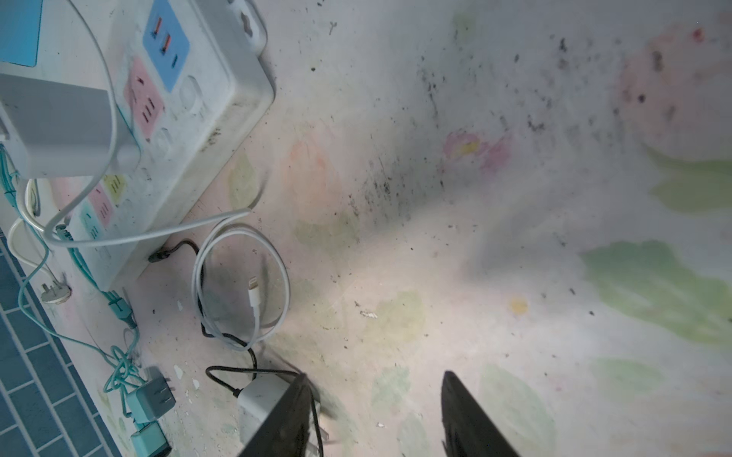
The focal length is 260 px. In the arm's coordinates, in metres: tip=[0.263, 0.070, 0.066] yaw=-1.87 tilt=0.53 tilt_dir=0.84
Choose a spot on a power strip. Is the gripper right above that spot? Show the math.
Power strip: pixel (194, 96)
Going straight down, the gripper lands at: (418, 311)
Error right in the image ≈ -0.120 m
Error up in the image ≈ 0.107 m
Image right, in the arm's axes = (cos(yaw), sin(yaw)) = (cos(-1.87), sin(-1.87)) = (-0.295, -0.956)
Image up, in the arm's axes = (-sin(yaw), cos(yaw)) = (0.956, -0.295)
Move = error right × image right + error up × image up = -0.120 × (-0.295, -0.956) + 0.107 × (0.956, -0.295) = (0.138, 0.083) m
New position = tip + move = (0.263, 0.070) + (0.138, 0.083) = (0.401, 0.153) m
Distance to move = √(0.138² + 0.083²) = 0.161 m
Lined up (within 0.02 m)? 0.161 ≥ 0.02, so no
